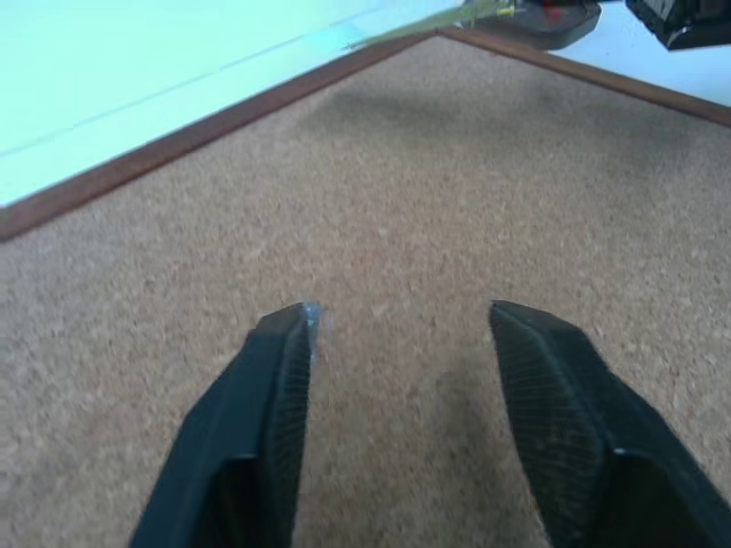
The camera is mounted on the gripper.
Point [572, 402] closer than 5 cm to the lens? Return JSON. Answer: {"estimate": false}
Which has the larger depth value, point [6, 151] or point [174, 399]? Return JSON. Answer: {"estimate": "point [6, 151]"}
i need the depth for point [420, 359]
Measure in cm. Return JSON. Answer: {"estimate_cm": 12.8}
